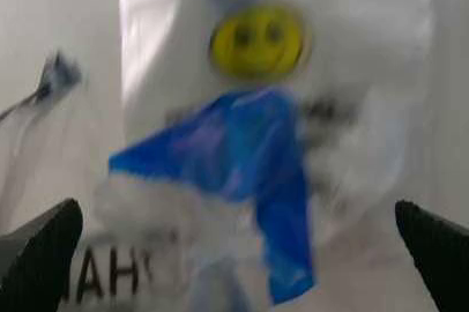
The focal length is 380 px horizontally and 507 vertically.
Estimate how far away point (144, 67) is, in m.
0.42
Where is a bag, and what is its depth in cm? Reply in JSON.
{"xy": [314, 10], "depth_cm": 36.0}
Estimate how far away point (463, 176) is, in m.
0.38
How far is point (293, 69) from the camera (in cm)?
39.3
